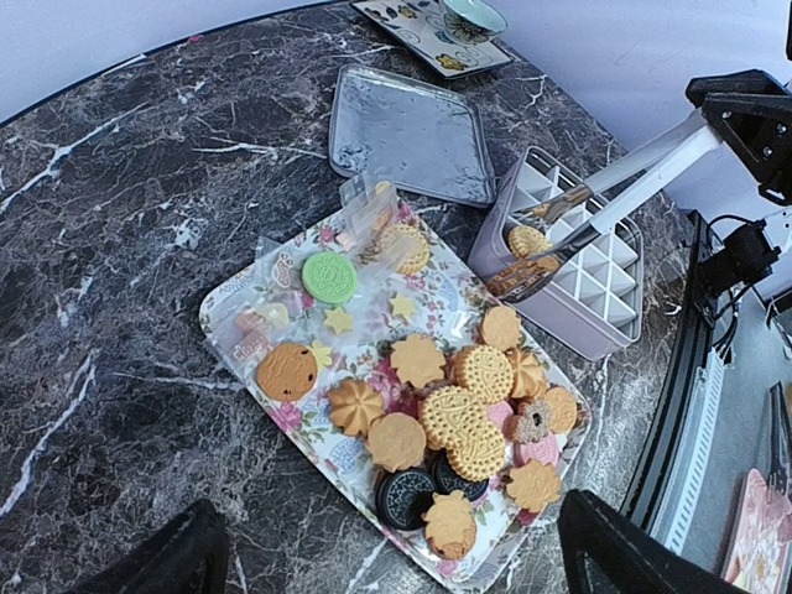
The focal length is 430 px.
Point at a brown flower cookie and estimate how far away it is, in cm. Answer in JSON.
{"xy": [287, 371], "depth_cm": 28.4}
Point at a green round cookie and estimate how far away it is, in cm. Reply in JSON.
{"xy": [328, 272], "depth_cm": 33.0}
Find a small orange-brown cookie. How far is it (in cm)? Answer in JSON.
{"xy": [449, 531], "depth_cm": 25.9}
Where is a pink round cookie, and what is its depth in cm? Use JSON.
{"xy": [542, 451], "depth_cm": 32.5}
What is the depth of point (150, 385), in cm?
25.6
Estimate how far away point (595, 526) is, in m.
0.073
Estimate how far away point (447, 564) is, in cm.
26.6
